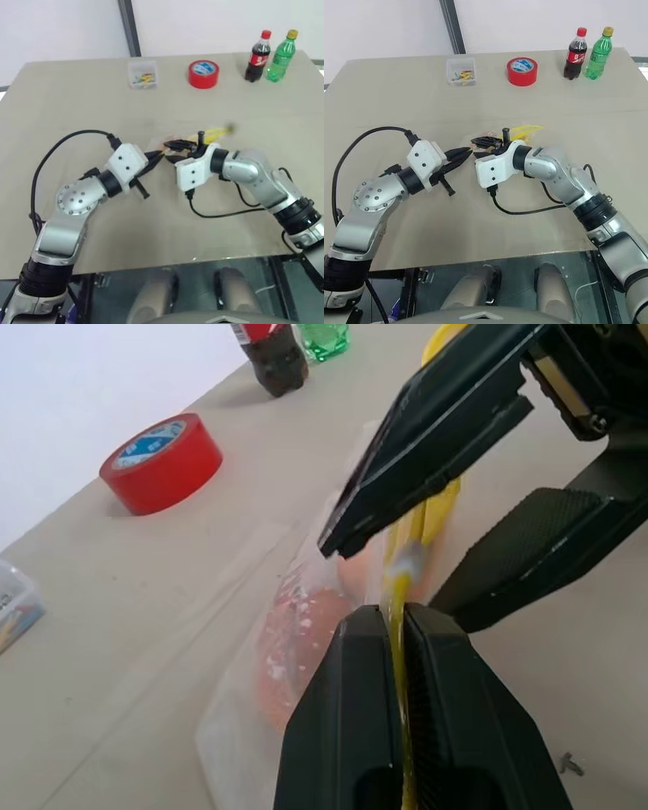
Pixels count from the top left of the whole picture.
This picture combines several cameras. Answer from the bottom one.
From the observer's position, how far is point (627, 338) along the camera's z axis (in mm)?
96

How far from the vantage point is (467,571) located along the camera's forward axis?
11.8 cm

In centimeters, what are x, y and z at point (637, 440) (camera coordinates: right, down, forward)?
(7.7, -3.1, 11.4)

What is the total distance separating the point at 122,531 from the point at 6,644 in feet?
0.434

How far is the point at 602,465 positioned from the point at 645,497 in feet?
0.064

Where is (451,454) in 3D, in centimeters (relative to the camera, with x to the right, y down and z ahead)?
(2.4, -2.1, 9.0)

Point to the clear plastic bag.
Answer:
(246, 731)

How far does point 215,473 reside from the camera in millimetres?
457

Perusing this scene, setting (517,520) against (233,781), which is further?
(233,781)

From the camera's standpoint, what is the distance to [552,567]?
0.333 ft

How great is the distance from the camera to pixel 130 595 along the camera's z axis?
349mm

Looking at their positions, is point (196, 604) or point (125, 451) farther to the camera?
point (125, 451)

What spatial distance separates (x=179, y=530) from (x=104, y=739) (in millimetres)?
193

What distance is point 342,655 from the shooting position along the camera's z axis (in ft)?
0.238

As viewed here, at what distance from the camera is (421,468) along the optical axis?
3.52 inches

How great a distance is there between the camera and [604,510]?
0.102 m

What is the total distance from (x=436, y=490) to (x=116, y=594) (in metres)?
0.319

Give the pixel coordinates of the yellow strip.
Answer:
(403,684)

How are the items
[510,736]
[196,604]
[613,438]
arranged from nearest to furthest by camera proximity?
[510,736] → [613,438] → [196,604]
